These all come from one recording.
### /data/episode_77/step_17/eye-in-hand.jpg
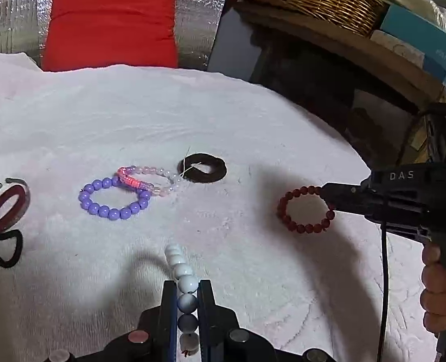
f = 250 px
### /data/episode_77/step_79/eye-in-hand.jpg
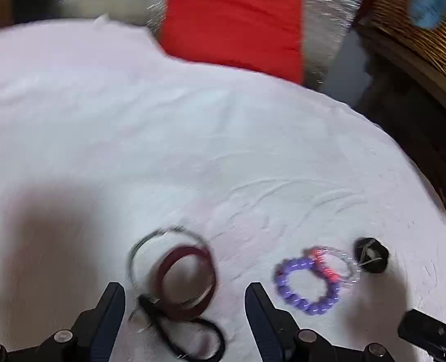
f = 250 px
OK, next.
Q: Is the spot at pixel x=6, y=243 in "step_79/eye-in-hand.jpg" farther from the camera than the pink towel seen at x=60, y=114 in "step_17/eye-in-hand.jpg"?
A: Nope
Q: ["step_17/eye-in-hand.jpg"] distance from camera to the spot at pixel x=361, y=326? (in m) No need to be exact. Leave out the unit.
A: 0.18
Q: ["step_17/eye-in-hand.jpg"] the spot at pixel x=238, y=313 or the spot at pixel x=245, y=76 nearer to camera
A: spot at pixel x=238, y=313
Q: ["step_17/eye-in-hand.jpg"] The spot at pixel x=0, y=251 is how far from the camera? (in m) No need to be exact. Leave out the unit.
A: 0.13
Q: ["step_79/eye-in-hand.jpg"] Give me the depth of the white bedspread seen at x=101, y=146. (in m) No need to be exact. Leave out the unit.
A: 0.24
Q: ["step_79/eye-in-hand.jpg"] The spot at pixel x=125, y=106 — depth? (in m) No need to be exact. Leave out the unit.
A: 0.31
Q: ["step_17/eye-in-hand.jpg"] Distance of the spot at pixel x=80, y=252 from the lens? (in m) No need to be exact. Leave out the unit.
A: 0.16
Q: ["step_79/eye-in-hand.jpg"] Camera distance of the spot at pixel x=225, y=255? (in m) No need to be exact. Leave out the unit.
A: 0.19
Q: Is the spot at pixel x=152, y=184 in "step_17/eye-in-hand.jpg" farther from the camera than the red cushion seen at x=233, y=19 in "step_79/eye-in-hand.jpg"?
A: Nope
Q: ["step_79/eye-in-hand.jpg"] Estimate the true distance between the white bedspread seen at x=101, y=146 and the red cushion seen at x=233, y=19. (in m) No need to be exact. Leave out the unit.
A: 0.54
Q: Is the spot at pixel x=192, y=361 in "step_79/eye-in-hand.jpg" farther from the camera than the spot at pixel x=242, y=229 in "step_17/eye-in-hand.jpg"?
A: Nope
